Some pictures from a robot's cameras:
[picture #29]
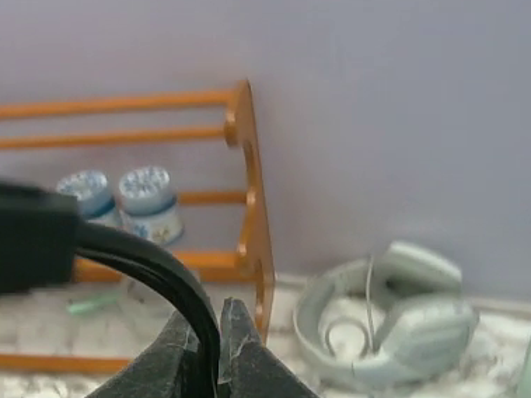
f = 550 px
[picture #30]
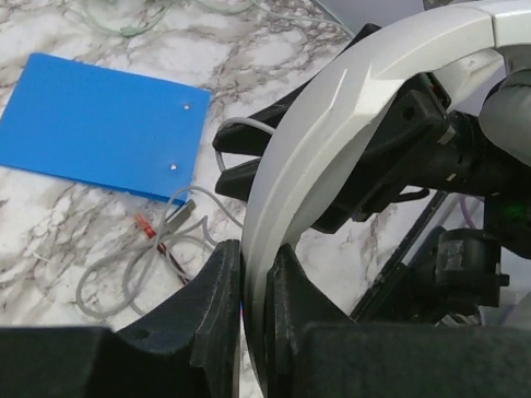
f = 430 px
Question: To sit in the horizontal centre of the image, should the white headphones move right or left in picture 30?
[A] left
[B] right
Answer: [A]

